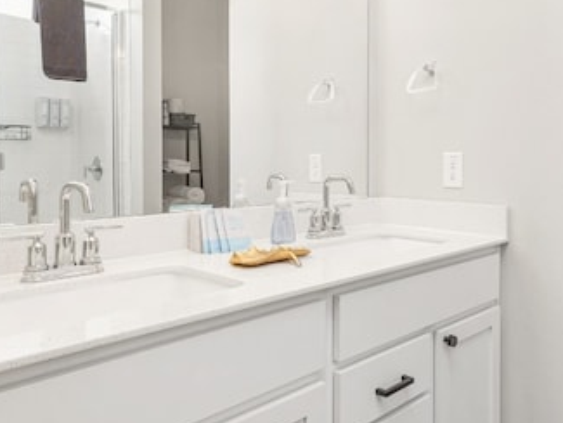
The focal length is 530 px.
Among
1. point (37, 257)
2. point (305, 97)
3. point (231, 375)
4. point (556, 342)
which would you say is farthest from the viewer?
point (305, 97)

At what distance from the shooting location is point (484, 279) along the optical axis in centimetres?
151

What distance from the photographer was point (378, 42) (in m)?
1.95

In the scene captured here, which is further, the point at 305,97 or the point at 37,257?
the point at 305,97

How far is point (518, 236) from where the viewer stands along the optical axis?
5.08ft

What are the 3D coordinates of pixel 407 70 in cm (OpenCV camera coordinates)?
(46, -51, 184)

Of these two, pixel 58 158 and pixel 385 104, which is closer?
pixel 58 158

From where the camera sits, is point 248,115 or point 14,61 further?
point 248,115

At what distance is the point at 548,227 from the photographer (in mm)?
1471

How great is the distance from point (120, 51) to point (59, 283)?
1.93ft

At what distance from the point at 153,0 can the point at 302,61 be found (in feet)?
1.81

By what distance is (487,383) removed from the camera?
1557 mm

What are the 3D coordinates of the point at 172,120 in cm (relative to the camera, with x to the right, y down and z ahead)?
(-29, -26, 152)

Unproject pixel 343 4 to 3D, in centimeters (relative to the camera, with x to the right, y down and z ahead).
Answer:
(23, -76, 188)

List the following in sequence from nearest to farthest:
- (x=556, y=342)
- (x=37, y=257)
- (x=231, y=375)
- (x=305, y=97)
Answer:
(x=231, y=375) < (x=37, y=257) < (x=556, y=342) < (x=305, y=97)

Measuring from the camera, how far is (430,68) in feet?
5.73

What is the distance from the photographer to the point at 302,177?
184 cm

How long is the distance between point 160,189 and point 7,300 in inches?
18.2

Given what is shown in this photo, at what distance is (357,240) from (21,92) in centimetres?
102

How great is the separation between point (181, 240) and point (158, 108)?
1.18ft

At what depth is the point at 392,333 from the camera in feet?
4.13

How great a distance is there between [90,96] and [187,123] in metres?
0.26

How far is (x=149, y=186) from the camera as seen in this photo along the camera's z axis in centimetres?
148
